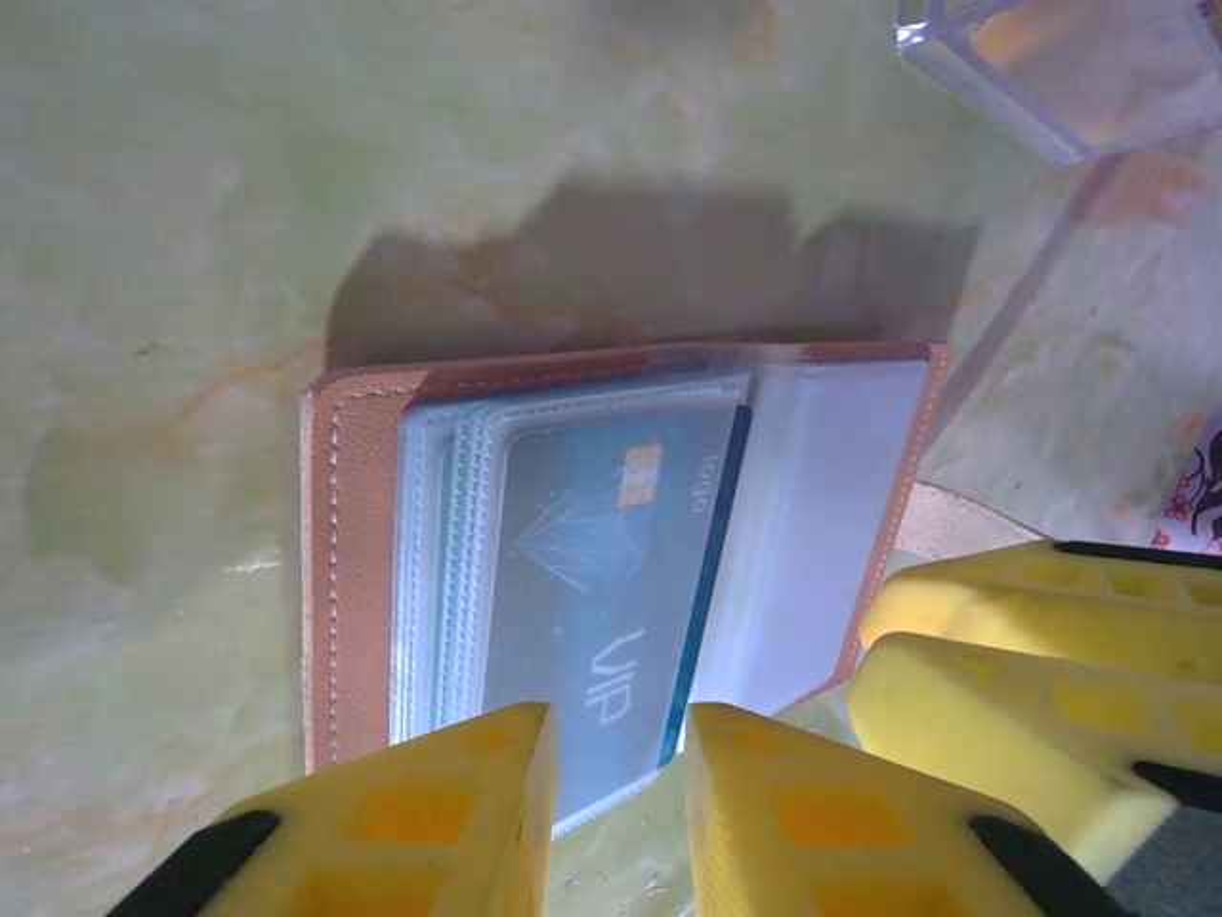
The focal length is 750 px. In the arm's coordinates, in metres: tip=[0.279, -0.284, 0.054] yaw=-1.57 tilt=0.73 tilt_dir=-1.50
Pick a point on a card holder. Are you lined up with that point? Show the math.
Card holder: at (352, 574)
Spot straight below the gripper: (495, 590)
Gap right in the image ≈ -0.018 m
Gap up in the image ≈ 0.008 m
Image right, in the arm's axes = (cos(yaw), sin(yaw)) = (cos(-1.57), sin(-1.57)) = (0.001, -1.000)
Image up, in the arm's axes = (-sin(yaw), cos(yaw)) = (1.000, 0.001)
Move = gap right · image right + gap up · image up = -0.018 · (0.001, -1.000) + 0.008 · (1.000, 0.001) = (0.008, 0.018) m
Target = tip + move = (0.279, -0.284) + (0.008, 0.018) = (0.287, -0.266) m
Length of the move = √(0.008² + 0.018²) = 0.01970 m
Lined up (within 0.02 m)? 0.01970 < 0.02, so yes
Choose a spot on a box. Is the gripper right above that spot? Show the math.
Box: at (1070, 65)
Spot straight below the gripper: (495, 590)
Gap right in the image ≈ 0.179 m
Gap up in the image ≈ 0.075 m
Image right, in the arm's axes = (cos(yaw), sin(yaw)) = (cos(-1.57), sin(-1.57)) = (0.001, -1.000)
Image up, in the arm's axes = (-sin(yaw), cos(yaw)) = (1.000, 0.001)
Move = gap right · image right + gap up · image up = 0.179 · (0.001, -1.000) + 0.075 · (1.000, 0.001) = (0.075, -0.179) m
Target = tip + move = (0.279, -0.284) + (0.075, -0.179) = (0.354, -0.463) m
Length of the move = √(0.075² + (-0.179)²) = 0.194 m
Lined up (within 0.02 m)? 0.194 ≥ 0.02, so no
